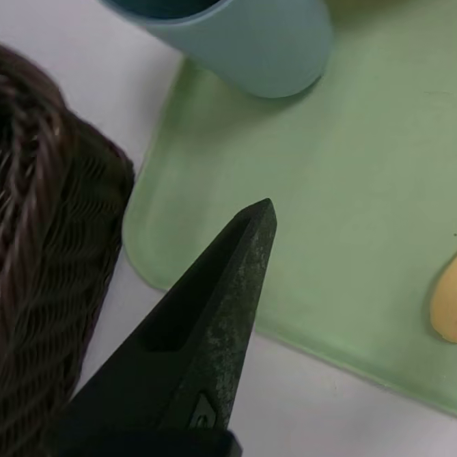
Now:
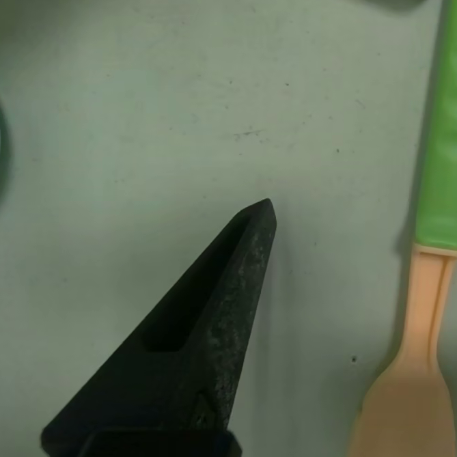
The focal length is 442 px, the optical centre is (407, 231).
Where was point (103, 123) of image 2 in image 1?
[367, 70]
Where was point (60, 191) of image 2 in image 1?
[332, 98]
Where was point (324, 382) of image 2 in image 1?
[432, 245]
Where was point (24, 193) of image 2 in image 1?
[315, 95]
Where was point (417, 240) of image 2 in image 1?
out of view
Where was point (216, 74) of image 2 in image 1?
[432, 60]
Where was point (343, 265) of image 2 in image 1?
out of view
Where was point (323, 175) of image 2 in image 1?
out of view
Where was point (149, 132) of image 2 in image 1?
[388, 80]
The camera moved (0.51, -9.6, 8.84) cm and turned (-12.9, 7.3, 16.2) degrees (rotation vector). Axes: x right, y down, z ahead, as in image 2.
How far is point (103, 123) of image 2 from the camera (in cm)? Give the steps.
Same point in image 1: (367, 70)
Lens distortion: too large to triangulate
Depth by eye ≈ 12.7 cm
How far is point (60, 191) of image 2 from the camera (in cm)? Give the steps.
Same point in image 1: (332, 98)
Lens distortion: too large to triangulate
Depth by eye ≈ 13.0 cm
